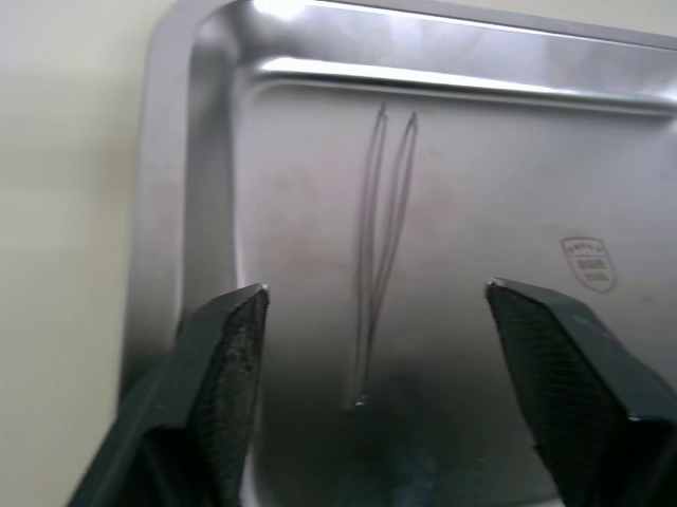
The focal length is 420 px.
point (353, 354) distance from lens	0.118 metres
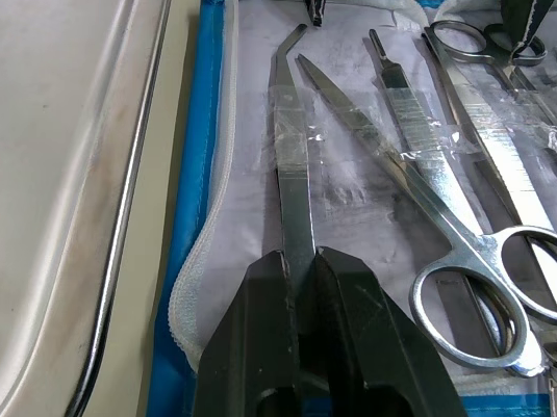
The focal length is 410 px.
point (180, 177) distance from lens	0.123 metres
